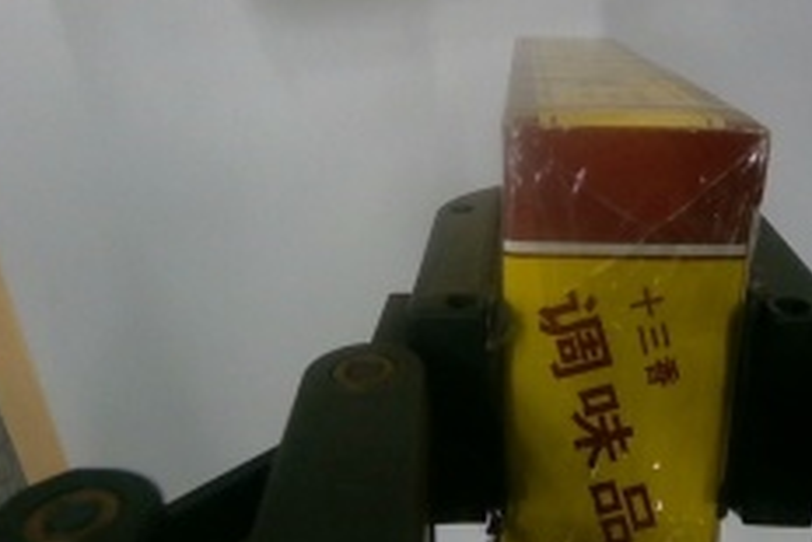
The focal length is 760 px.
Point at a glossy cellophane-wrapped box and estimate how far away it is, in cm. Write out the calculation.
Location: (635, 176)
Edges: (510, 338), (734, 340)
Apparent size = √((734 − 510)² + (340 − 338)²) = 224 px
Actual size ≈ 2.3 cm
Depth = focal length × actual size / apparent size = 760 × 2.3 / 224 = 7.8 cm
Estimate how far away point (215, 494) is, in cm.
6.8
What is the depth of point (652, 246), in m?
0.077
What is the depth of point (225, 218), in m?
0.288
